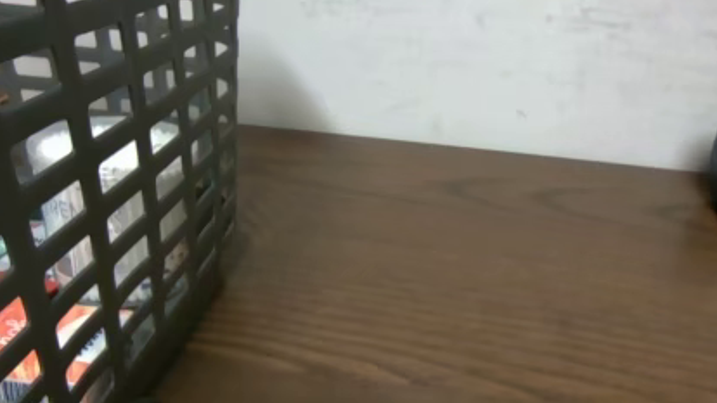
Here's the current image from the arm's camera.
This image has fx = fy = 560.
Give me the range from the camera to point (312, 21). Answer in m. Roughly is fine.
Depth: 0.60 m.
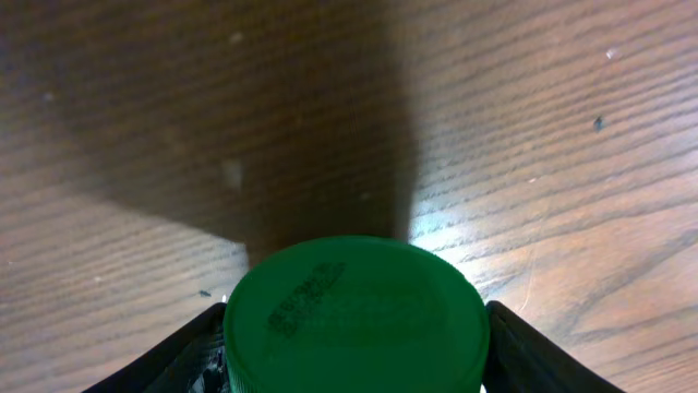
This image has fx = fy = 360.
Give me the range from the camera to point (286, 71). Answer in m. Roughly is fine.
Depth: 0.10 m.
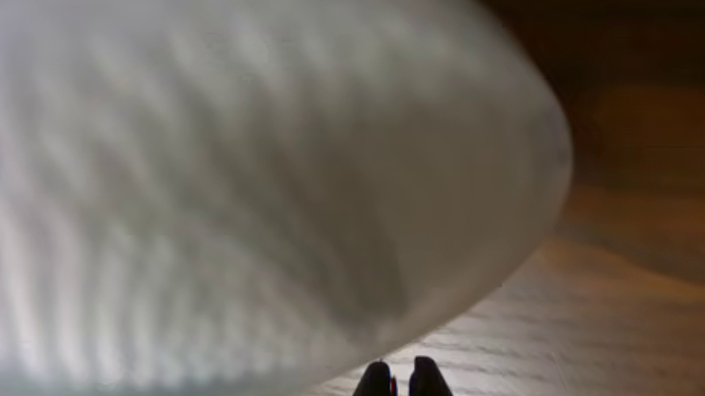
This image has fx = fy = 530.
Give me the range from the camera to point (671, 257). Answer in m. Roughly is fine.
Depth: 0.12 m.
